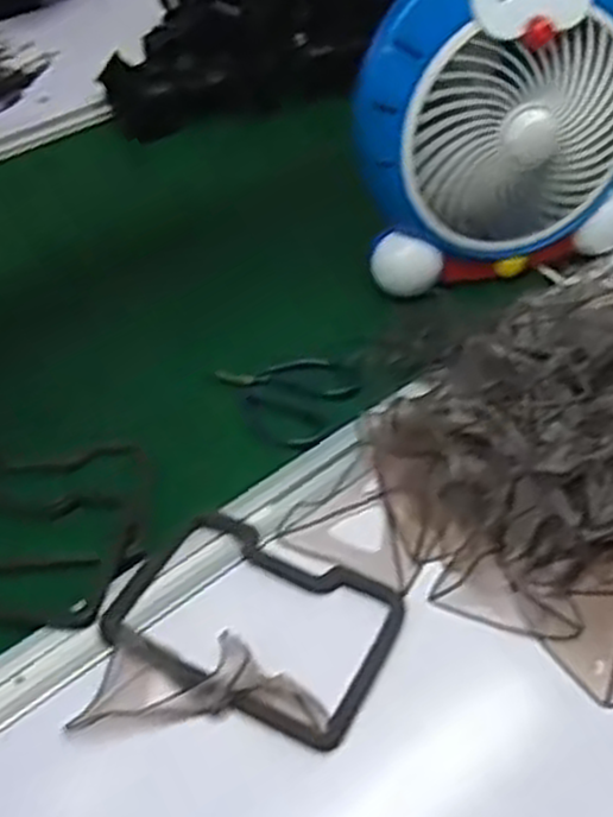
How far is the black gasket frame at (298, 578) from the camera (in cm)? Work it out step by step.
Endpoints: (138, 568), (376, 679)
Physical size: about 14.6 cm
Size in pixels = sqrt((376 - 138)^2 + (679 - 568)^2) = 263 px
Focal length: about 940 px
Depth = focal length * physical size / size in pixels = 940 * 14.6 / 263 = 52.2 cm
